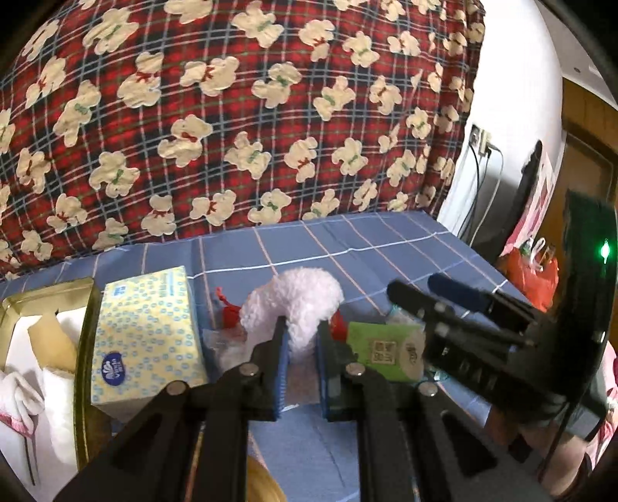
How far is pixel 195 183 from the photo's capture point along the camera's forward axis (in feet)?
0.998

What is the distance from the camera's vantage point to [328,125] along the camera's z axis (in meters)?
0.341

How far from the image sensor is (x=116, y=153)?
209mm

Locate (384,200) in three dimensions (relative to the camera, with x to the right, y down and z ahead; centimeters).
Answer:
(18.5, -14.3, 49.2)

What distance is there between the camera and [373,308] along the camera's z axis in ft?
0.893

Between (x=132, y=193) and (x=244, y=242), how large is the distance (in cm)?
18.9

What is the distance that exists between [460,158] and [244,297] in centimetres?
70.7

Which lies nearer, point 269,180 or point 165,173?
point 165,173

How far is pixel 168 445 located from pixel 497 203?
117.3cm

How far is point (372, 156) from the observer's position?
0.407 m

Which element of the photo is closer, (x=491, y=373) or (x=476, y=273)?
(x=491, y=373)

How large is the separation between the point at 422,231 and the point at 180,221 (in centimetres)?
47.5

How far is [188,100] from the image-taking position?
0.219 meters

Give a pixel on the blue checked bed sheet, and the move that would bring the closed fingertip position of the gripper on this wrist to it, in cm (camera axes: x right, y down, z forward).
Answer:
(386,239), offset (15.6, -7.9, 28.4)

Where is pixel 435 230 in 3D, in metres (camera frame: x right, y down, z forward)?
(0.309, -0.078, 0.480)

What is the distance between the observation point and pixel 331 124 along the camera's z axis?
341 mm

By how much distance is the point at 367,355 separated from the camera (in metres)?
0.180

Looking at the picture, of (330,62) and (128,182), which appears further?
(330,62)
